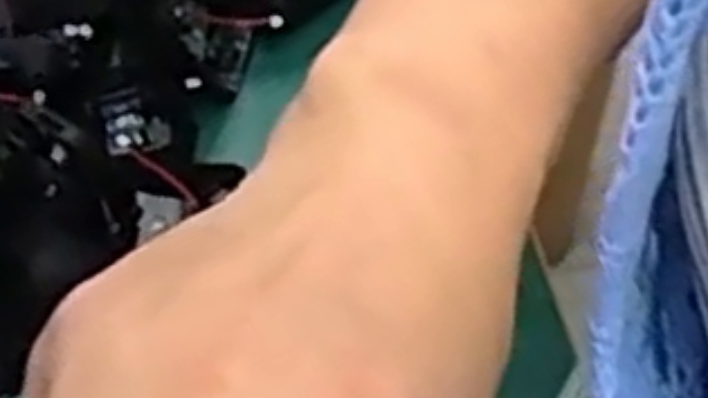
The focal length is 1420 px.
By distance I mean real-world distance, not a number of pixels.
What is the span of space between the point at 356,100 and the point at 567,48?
44 millimetres

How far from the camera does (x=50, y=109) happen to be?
1.804ft

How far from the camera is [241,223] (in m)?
0.249

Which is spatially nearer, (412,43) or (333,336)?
(333,336)

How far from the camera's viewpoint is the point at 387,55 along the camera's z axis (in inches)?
10.48

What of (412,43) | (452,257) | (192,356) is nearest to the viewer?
(192,356)

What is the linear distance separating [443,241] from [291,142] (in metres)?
0.039

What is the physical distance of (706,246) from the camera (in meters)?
0.250

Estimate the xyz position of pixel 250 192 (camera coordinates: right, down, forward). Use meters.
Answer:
(-0.019, -0.001, 0.259)

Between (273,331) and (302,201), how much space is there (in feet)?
0.124

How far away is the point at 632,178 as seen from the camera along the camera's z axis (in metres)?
0.253

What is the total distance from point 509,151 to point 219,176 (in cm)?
33.4

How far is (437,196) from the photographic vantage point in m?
0.250

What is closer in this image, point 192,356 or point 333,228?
point 192,356

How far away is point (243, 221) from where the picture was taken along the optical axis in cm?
25.1

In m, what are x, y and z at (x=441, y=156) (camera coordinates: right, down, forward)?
(0.016, -0.008, 0.256)

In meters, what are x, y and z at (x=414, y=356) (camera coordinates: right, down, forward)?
(0.009, 0.025, 0.225)

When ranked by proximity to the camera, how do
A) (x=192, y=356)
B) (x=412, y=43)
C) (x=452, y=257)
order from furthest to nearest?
(x=412, y=43), (x=452, y=257), (x=192, y=356)

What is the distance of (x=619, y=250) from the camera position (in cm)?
26.3

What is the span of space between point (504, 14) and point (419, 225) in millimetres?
52

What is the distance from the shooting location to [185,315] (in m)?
0.222

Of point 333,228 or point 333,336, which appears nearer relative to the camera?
point 333,336

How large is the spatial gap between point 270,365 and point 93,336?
3.0 centimetres
